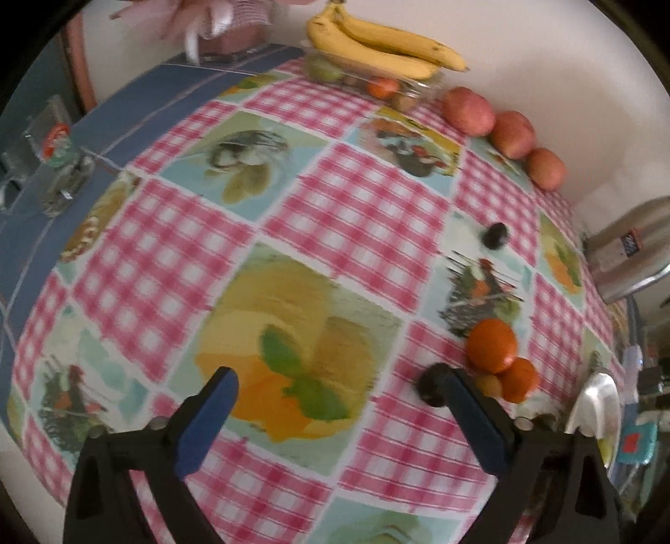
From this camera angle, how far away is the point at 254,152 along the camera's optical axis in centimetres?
19.3

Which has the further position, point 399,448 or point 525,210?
point 525,210

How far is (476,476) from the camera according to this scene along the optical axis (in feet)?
0.466

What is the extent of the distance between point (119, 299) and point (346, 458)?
187 mm

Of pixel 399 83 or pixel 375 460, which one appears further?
pixel 399 83

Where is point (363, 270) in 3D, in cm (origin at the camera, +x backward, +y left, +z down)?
(-17.7, -1.7, -1.7)

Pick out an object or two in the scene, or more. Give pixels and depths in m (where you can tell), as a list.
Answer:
- glass mug (55, 163)
- dark fruit (431, 387): 0.141 m

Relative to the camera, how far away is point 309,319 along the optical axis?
6.24 inches

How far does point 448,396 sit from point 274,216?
6.26 inches

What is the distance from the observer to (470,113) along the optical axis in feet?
0.794

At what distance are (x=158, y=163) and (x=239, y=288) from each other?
0.520 feet

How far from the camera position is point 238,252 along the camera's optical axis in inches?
6.38

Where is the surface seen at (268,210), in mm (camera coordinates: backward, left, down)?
(-177, 52, -62)

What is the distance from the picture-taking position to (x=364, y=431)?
142 millimetres

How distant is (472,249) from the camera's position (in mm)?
207

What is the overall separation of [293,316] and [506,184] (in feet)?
0.990

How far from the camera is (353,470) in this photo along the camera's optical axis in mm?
132
